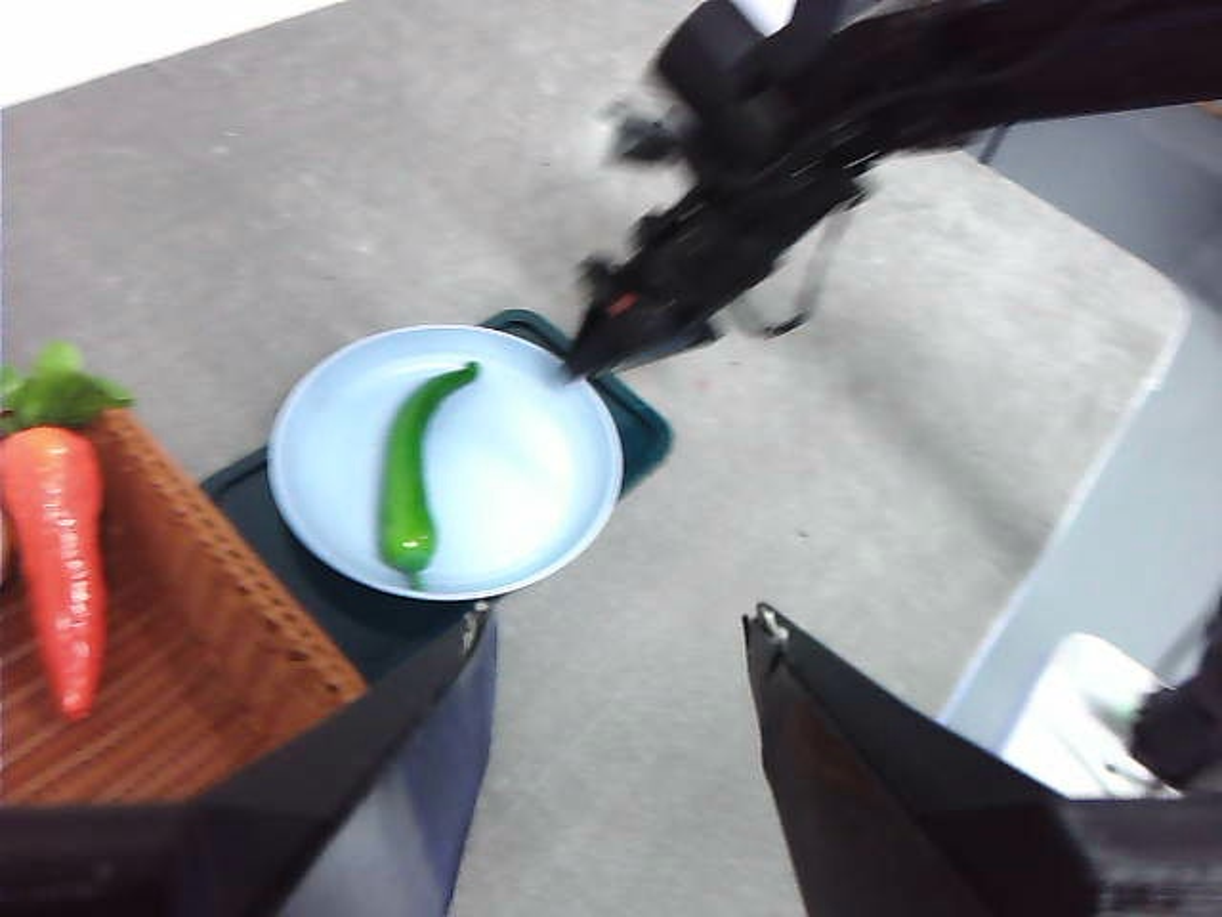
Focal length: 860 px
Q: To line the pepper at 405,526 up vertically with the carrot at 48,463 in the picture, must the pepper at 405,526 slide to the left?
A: Yes.
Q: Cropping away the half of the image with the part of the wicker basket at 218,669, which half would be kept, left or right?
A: Right.
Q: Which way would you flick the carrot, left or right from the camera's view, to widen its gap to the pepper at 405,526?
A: Left.
